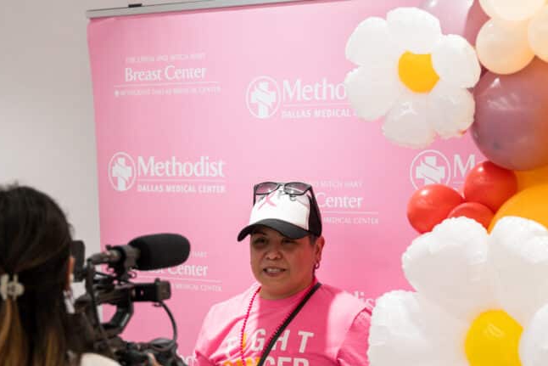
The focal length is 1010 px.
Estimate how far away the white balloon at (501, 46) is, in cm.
199.0
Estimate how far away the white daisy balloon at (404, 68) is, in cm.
220.7
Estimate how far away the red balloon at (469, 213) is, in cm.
222.1
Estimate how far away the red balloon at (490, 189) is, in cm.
221.3
